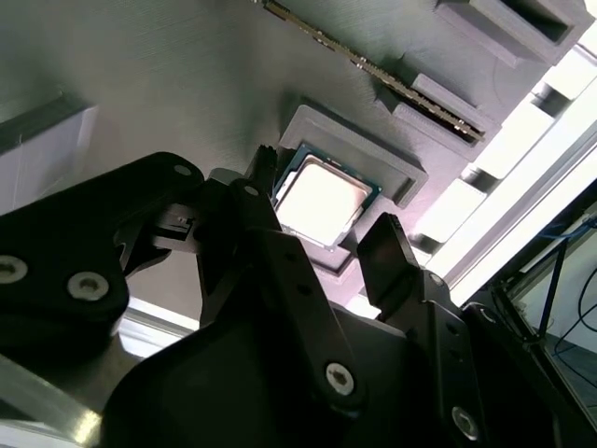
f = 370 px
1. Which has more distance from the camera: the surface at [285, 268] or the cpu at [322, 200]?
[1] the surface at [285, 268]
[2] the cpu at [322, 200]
[2]
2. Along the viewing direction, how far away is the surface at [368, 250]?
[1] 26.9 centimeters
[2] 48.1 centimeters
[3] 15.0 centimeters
[3]
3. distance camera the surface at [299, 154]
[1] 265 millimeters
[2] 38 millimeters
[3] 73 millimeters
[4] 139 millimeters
[4]
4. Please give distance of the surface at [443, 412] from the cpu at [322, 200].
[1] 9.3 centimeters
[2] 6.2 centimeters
[1]
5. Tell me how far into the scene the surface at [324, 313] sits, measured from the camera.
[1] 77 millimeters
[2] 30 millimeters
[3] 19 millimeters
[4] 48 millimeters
[1]
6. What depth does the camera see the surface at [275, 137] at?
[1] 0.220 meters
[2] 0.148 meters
[2]
